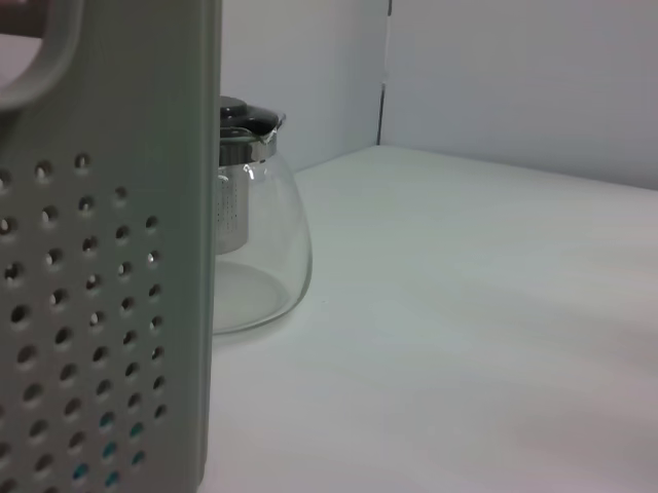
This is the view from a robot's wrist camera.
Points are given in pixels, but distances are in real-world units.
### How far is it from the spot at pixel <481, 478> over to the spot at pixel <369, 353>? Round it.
0.10 m

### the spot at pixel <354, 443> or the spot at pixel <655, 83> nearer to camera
The spot at pixel <354, 443>

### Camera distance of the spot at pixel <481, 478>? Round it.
0.26 m

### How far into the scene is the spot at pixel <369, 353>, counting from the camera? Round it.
0.35 m

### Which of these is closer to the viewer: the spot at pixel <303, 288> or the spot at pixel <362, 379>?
The spot at pixel <362, 379>

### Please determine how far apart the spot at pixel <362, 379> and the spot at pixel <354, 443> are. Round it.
0.05 m

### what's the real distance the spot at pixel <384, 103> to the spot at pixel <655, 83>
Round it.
0.32 m

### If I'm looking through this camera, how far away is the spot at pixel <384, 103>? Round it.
0.84 m

